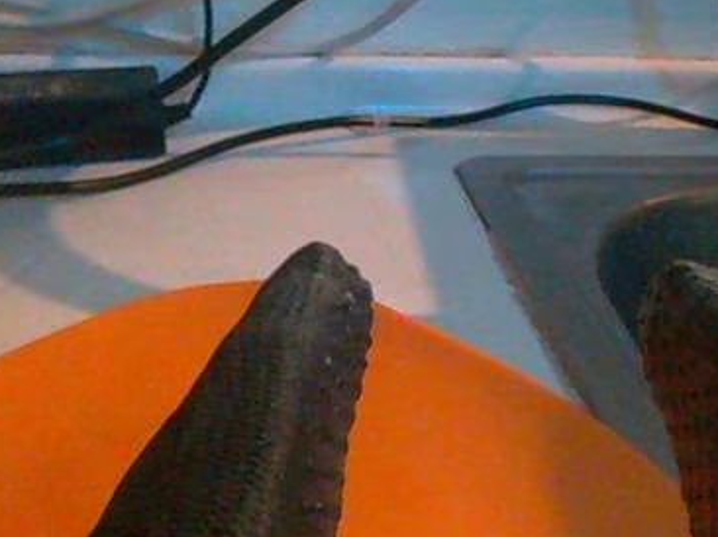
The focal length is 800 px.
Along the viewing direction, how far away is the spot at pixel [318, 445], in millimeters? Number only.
72
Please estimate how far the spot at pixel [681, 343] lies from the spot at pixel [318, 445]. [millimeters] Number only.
42
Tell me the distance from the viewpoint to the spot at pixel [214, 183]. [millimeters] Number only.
377
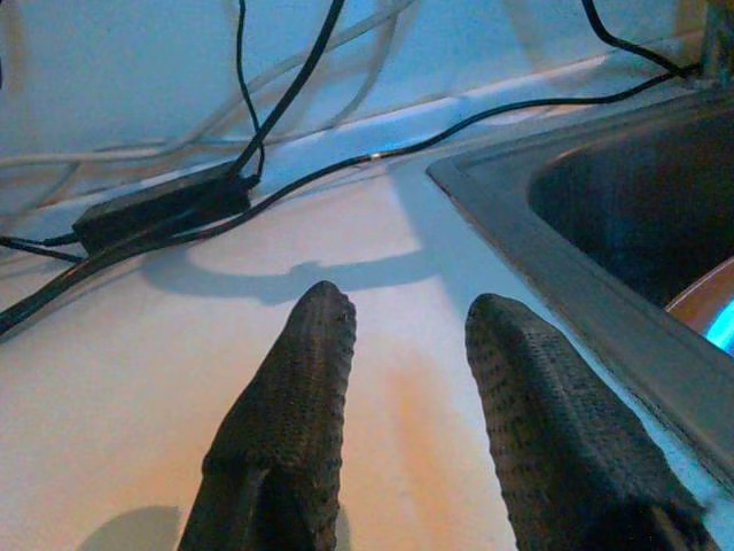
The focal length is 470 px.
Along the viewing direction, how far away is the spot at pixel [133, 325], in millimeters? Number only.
264
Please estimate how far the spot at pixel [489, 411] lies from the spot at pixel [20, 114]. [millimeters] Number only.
452
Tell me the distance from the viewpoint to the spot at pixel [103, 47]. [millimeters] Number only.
359
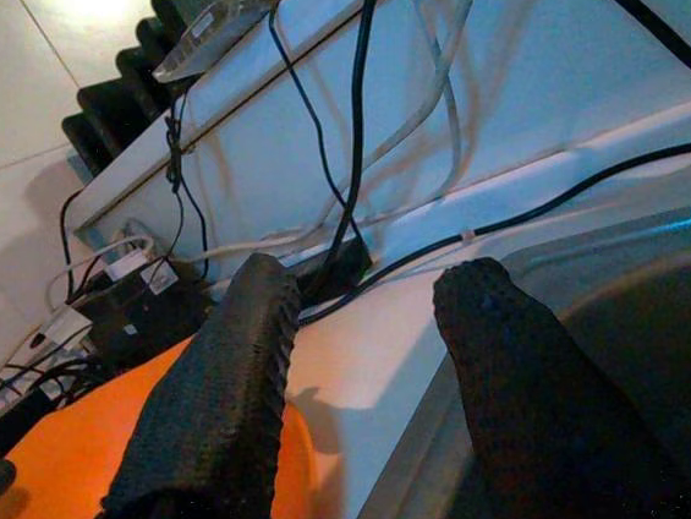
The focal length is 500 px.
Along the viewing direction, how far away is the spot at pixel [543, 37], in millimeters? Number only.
306
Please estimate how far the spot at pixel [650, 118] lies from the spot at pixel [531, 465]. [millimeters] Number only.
310
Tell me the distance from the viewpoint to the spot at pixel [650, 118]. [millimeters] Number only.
300
